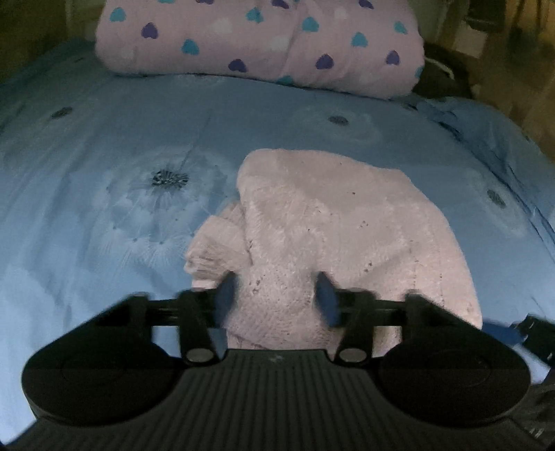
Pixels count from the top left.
Depth to the spot at (259, 113), please.
44.3 cm.

Which is at less depth: the spot at (434, 88) or the spot at (169, 270)?
The spot at (169, 270).

I want the one farther from the camera, the spot at (480, 124) or the spot at (201, 36).
The spot at (480, 124).

